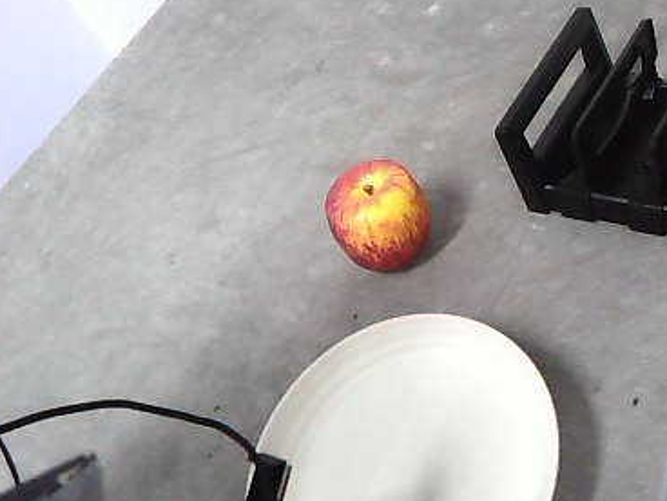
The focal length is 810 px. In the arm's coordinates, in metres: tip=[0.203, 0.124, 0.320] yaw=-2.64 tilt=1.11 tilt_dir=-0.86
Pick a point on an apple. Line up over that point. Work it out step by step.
Apple: pixel (376, 213)
Spot straight below the gripper: below the picture
Offset right in the picture ~ -0.113 m
Offset up in the picture ~ 0.345 m
Picture right, in the arm's axes = (cos(yaw), sin(yaw)) = (cos(-2.64), sin(-2.64)) = (-0.877, -0.481)
Picture up, in the arm's axes = (-sin(yaw), cos(yaw)) = (0.481, -0.877)
Move = offset right * picture right + offset up * picture up = -0.113 * (-0.877, -0.481) + 0.345 * (0.481, -0.877) = (0.265, -0.248) m
Goal = tip + move = (0.203, 0.124) + (0.265, -0.248) = (0.468, -0.124) m
Distance to move = sqrt(0.265**2 + (-0.248)**2) = 0.363 m
Already lined up (within 0.02 m)? 0.363 >= 0.02, so no
